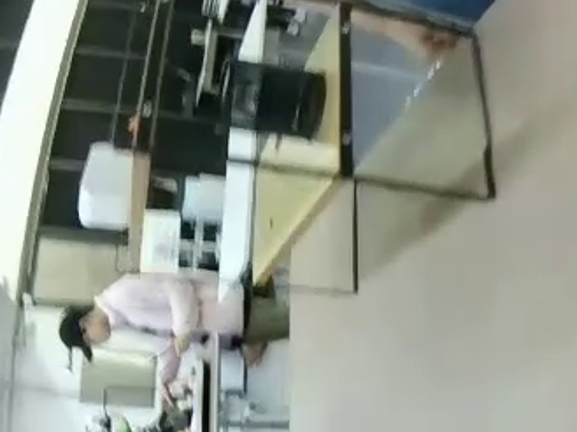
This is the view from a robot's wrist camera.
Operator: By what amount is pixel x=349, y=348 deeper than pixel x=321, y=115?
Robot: about 321 mm
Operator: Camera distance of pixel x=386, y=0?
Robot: about 920 mm
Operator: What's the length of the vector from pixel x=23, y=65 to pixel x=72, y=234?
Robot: about 1845 mm
